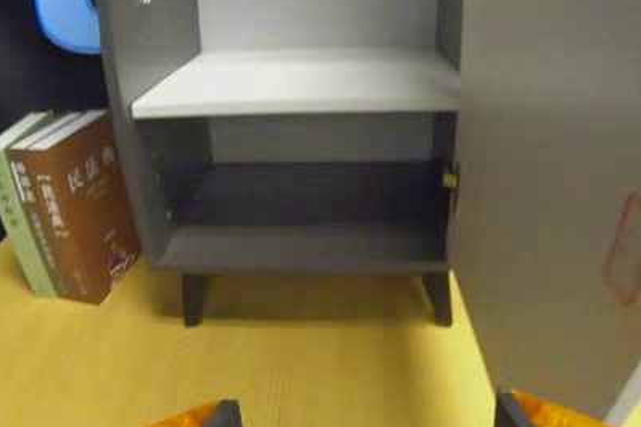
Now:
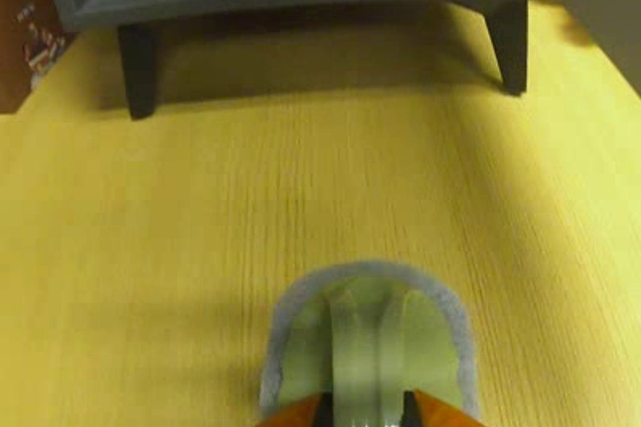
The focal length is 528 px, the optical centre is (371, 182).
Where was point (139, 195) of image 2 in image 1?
[188, 380]
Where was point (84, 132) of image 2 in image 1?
[150, 331]
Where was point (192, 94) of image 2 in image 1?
[228, 312]
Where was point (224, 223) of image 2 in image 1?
[242, 403]
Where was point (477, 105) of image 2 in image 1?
[417, 336]
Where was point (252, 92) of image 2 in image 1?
[267, 319]
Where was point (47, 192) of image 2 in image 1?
[125, 369]
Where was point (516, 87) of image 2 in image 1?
[445, 321]
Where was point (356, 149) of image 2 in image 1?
[330, 364]
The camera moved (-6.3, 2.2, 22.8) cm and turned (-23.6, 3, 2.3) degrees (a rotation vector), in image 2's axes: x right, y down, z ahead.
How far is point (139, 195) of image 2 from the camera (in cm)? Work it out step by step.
Same point in image 1: (188, 380)
Lens distortion: too large to triangulate
Depth by eye ≈ 35.7 cm
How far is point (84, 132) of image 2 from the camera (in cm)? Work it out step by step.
Same point in image 1: (150, 331)
Lens distortion: too large to triangulate
Depth by eye ≈ 40.9 cm
